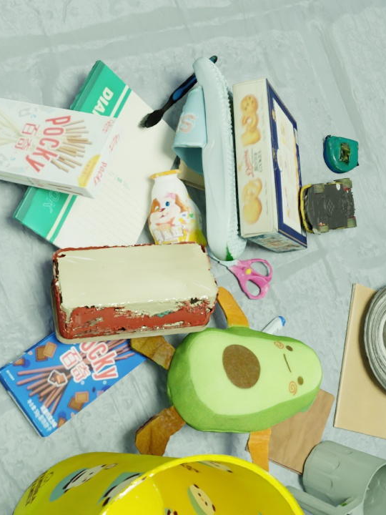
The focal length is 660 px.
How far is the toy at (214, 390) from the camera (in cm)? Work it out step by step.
Edges: (135, 350), (313, 350)
Real size ≈ 20.7 cm
Size in the image = 313 - 135 = 178 px
Distance from the camera = focal length · real size / size in the image = 660 · 20.7 / 178 = 76.8 cm
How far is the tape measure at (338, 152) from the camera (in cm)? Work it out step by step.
Edges: (340, 136), (340, 173)
Real size ≈ 5.4 cm
Size in the image = 173 - 136 = 37 px
Distance from the camera = focal length · real size / size in the image = 660 · 5.4 / 37 = 96.3 cm
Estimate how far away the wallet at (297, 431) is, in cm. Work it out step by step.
Edges: (323, 389), (279, 465)
Real size ≈ 11.4 cm
Size in the image = √((323 - 279)² + (465 - 389)²) = 88 px
Distance from the camera = focal length · real size / size in the image = 660 · 11.4 / 88 = 85.5 cm
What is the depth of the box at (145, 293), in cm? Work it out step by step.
Edges: (51, 298), (218, 287)
Real size ≈ 17.8 cm
Size in the image = √((218 - 51)² + (298 - 287)²) = 167 px
Distance from the camera = focal length · real size / size in the image = 660 · 17.8 / 167 = 70.3 cm
